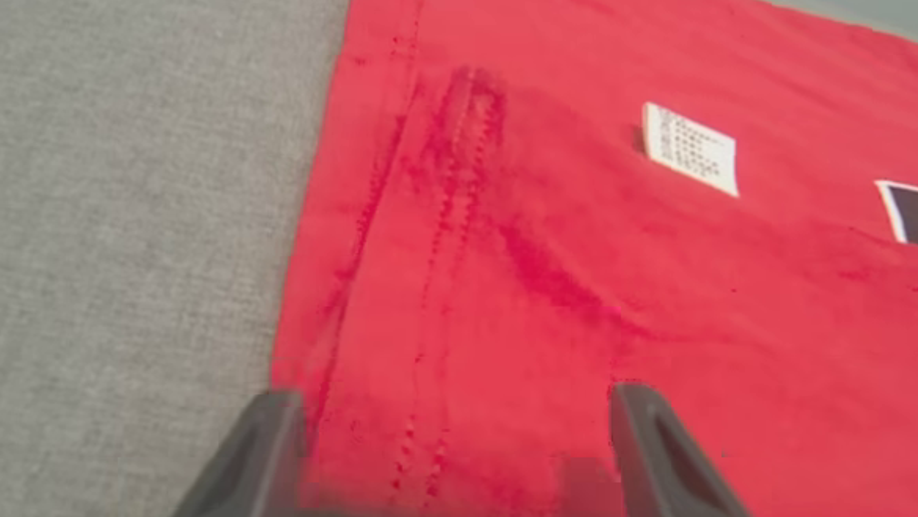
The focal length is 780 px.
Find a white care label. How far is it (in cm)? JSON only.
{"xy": [690, 148], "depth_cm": 18.6}
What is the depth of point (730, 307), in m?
0.151
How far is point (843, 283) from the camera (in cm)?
16.5
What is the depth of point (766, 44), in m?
0.248
